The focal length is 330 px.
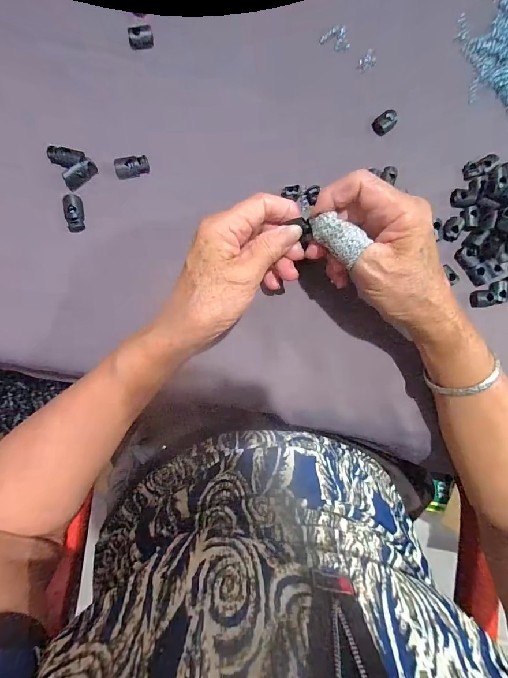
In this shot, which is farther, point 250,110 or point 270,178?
point 270,178

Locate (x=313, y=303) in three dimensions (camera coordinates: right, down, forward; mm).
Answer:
(54, -32, 300)

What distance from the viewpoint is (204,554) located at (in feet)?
0.677

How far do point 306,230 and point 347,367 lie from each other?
131 millimetres

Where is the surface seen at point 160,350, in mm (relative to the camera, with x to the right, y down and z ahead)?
(-64, 8, 225)

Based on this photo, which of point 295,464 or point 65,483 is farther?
point 295,464

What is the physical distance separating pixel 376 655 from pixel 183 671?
0.098 m

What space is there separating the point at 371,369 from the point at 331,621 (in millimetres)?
188

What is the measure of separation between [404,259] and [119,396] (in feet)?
0.717

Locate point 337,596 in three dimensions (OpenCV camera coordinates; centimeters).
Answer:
(5.0, 15.3, 19.5)

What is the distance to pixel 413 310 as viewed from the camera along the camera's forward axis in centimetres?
22.9

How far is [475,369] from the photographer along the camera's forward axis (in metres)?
0.243

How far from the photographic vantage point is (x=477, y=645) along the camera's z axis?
0.194m

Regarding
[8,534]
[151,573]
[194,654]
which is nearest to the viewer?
[194,654]

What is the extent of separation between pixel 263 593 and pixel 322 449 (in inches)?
5.59

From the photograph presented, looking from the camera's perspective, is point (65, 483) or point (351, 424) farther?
point (351, 424)

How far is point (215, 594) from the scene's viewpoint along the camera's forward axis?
18.2 centimetres

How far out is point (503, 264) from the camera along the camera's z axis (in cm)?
31.3

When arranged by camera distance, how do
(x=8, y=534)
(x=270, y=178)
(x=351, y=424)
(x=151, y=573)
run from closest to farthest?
1. (x=151, y=573)
2. (x=8, y=534)
3. (x=351, y=424)
4. (x=270, y=178)

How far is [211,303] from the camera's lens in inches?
8.61

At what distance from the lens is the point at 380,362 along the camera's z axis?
303mm

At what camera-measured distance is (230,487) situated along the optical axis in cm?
28.0

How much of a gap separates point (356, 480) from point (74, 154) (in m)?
0.380
